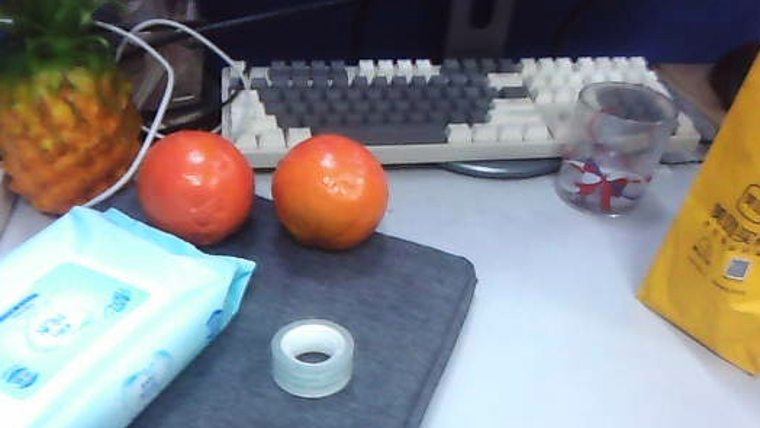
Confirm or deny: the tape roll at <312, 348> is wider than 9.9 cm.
nope
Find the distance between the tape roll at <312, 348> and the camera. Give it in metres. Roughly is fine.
0.37 m, roughly.
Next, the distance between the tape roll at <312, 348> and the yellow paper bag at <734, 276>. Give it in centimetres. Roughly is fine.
Best guess: 26 cm.
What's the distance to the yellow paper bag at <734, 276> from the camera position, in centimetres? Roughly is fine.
Estimated at 40 cm.
